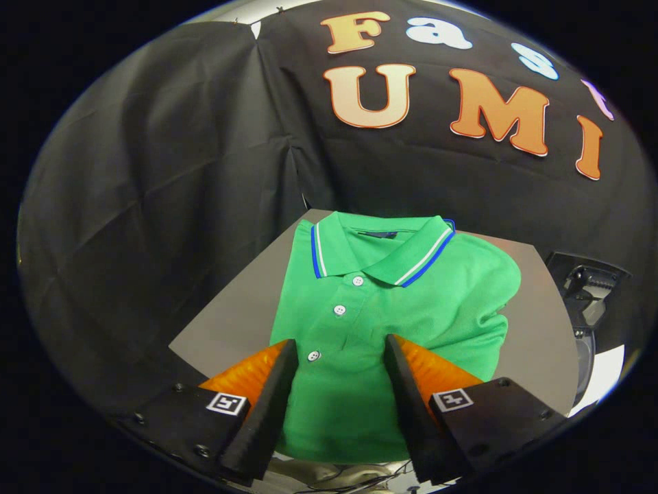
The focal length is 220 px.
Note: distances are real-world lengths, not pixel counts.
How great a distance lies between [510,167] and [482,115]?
0.24 meters

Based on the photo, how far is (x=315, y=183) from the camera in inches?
34.96

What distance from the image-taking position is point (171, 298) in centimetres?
52.9

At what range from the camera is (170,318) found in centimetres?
52.8

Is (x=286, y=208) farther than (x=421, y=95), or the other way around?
(x=286, y=208)

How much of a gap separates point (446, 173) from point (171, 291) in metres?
1.02

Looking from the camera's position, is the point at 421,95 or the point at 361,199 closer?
the point at 421,95

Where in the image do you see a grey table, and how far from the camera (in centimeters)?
(226, 322), 23.5 centimeters

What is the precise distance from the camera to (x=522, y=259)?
9.50 inches

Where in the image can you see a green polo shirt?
[377,302]

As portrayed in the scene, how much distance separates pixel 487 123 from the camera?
18.74 inches

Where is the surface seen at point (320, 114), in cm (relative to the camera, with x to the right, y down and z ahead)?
(-4.1, -57.5, 69.5)

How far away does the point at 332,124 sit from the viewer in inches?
27.98

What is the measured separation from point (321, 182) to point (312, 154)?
0.14m

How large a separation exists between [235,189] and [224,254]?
0.818 feet

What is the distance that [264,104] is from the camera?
0.60 meters

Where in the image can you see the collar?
(391, 251)

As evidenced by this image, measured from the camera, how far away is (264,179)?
0.74m

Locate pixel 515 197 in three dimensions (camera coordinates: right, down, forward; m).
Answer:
(0.707, -0.225, 0.596)

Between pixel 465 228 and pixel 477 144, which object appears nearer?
pixel 477 144
